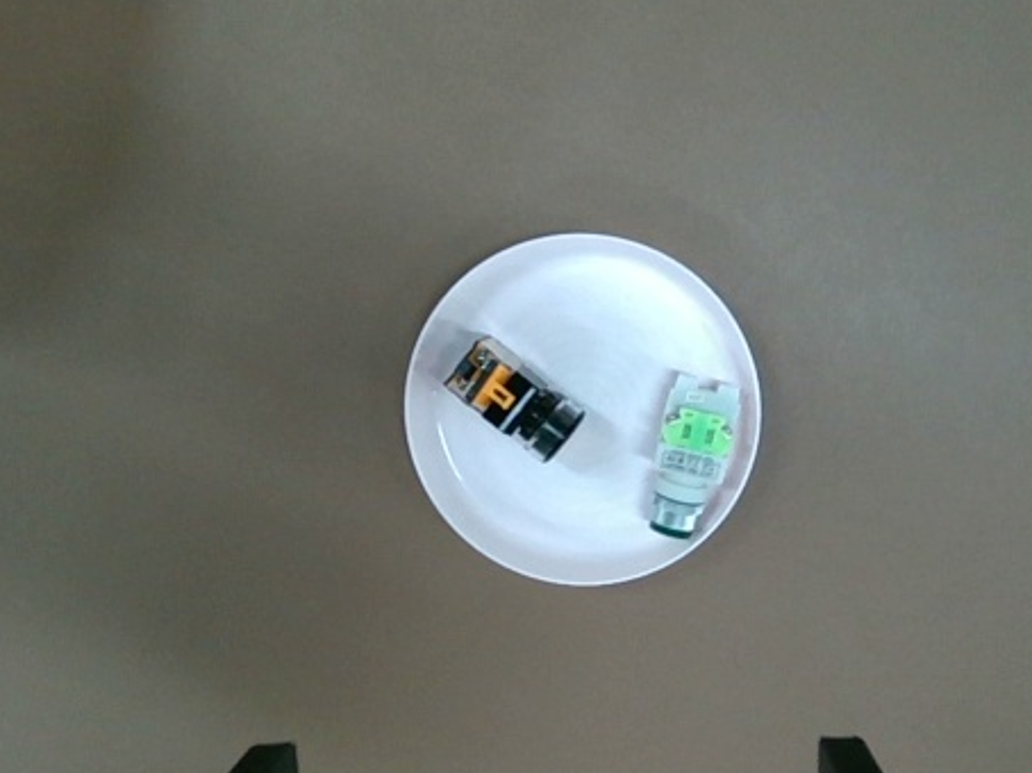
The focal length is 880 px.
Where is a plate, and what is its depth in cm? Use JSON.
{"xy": [598, 312], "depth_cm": 45.3}
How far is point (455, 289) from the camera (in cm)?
44.3
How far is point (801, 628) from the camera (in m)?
0.487
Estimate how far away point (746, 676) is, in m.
0.494
